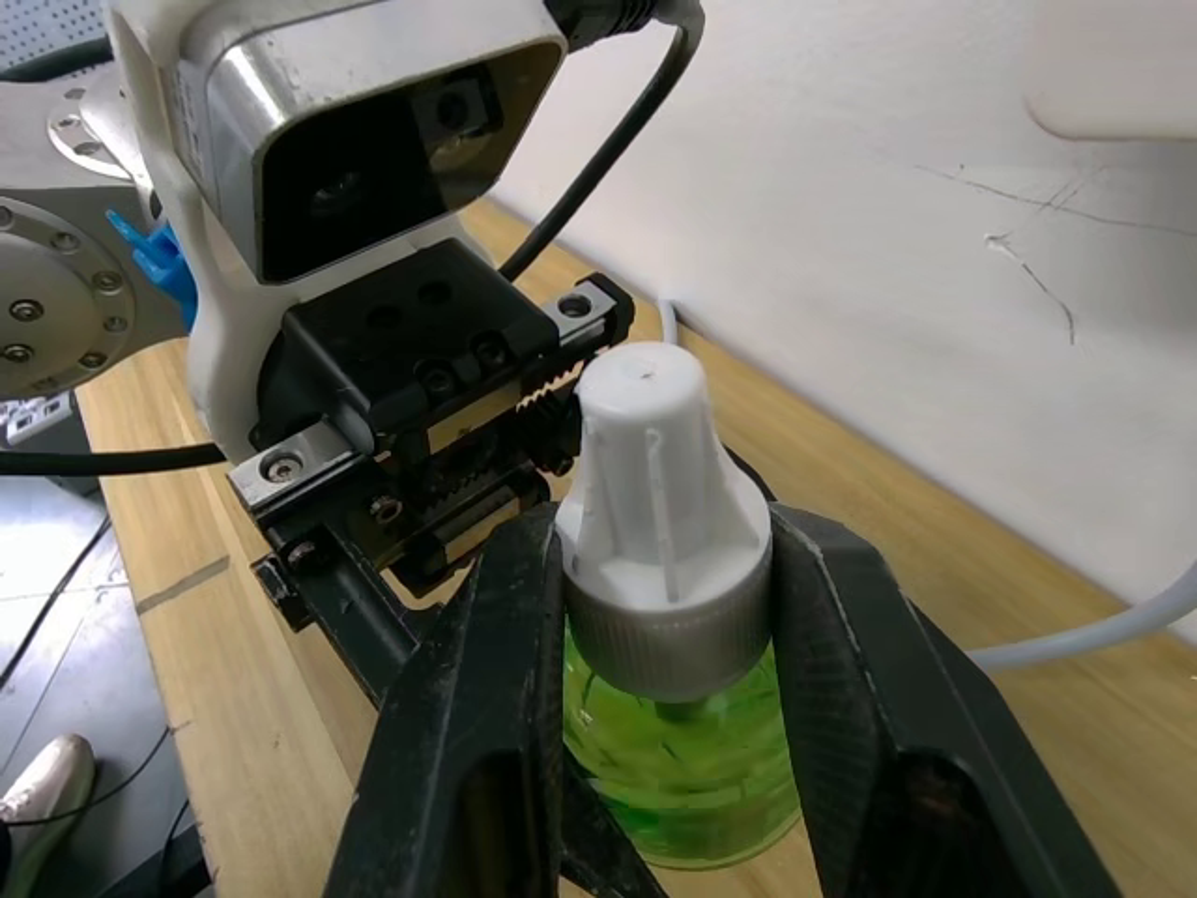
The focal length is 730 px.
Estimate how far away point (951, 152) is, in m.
0.20
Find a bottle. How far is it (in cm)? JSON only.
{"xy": [676, 730], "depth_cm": 9.6}
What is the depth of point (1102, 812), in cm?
21.1
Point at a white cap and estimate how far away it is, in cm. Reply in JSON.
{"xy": [663, 524], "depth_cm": 8.0}
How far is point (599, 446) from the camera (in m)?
0.08
